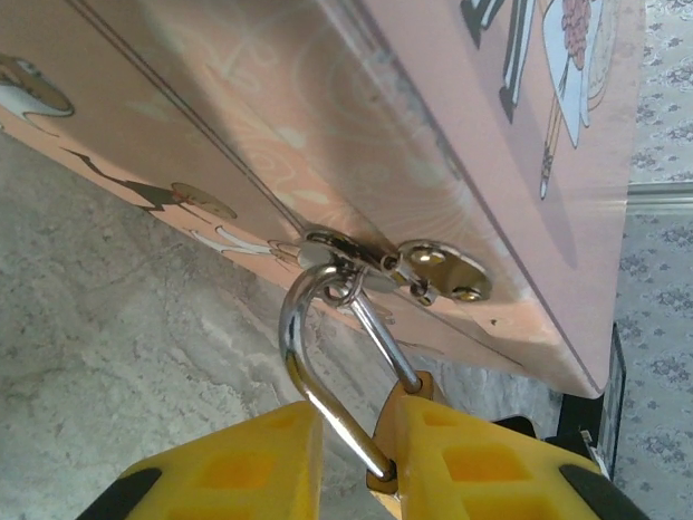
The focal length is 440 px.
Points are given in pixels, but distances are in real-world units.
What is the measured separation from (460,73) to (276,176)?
0.089 ft

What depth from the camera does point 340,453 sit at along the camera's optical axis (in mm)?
177

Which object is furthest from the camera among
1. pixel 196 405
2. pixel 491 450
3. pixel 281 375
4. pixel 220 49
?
pixel 281 375

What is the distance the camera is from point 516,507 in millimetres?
58

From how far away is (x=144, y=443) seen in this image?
0.11 m

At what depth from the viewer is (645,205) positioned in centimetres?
77.2

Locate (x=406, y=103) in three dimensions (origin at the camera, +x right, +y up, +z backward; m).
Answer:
(0.006, 0.016, -0.044)

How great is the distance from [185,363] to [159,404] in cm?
1.2

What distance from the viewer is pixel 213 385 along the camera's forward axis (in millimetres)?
127

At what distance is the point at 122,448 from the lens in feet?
0.35

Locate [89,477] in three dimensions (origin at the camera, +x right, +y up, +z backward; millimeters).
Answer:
(-60, -51, -102)

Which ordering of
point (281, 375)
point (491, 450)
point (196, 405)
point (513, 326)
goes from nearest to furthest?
point (491, 450) < point (513, 326) < point (196, 405) < point (281, 375)

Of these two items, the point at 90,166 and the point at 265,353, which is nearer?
the point at 90,166

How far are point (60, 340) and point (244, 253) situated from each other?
4.5 cm

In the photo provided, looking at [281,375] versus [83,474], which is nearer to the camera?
[83,474]

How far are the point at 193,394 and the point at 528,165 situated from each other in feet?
0.34

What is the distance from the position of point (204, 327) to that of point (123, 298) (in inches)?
0.98

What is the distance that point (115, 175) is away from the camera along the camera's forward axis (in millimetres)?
87

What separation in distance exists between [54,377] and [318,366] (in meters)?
0.09

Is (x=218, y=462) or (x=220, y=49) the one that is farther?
(x=218, y=462)

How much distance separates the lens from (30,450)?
92mm

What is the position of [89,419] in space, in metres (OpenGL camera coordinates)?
(-0.059, -0.037, -0.101)

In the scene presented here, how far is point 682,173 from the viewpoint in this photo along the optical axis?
0.72 meters
